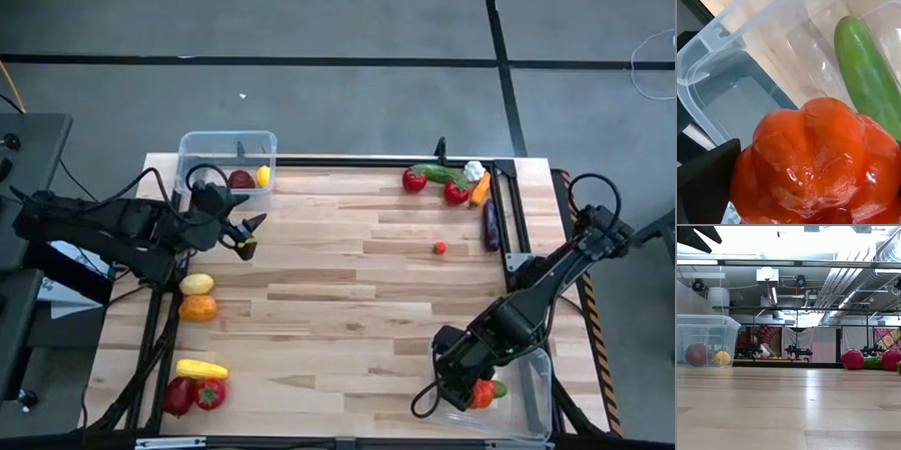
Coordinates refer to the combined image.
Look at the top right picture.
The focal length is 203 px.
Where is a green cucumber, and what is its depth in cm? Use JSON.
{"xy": [874, 81], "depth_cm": 22.2}
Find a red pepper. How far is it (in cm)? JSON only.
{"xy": [817, 149], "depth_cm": 7.3}
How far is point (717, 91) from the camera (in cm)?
31.9
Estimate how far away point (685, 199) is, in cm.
6.1
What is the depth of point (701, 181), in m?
0.070
